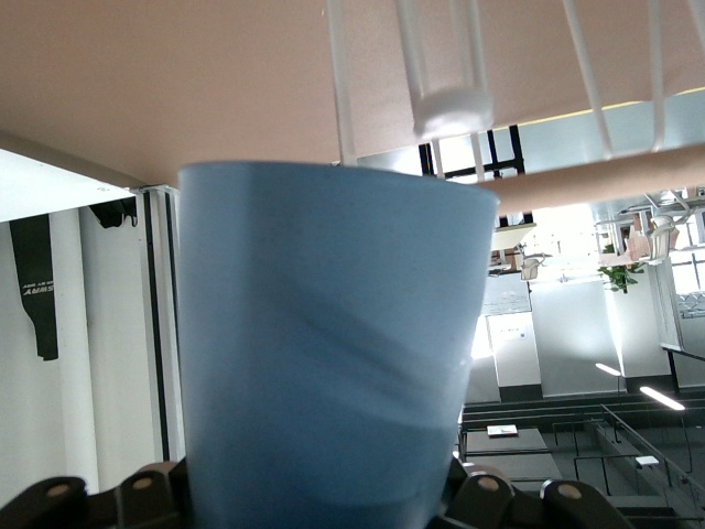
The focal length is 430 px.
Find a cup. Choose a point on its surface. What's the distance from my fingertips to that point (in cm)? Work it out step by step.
Where the fingertips would meet: at (329, 430), depth ~ 16.4 cm
Cup: at (331, 343), depth ~ 10.0 cm
Forward = object depth - fingertip depth = 10.0 - 16.4 = -6.4 cm
Right of the fingertips ~ 0.4 cm
Down from the fingertips ~ -4.5 cm
Distance = sqrt(forward**2 + right**2 + down**2) = sqrt((-6.4)**2 + 0.4**2 + (-4.5)**2) = 7.8 cm
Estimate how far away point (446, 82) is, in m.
0.402
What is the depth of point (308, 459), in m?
0.105
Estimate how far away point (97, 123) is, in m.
0.403
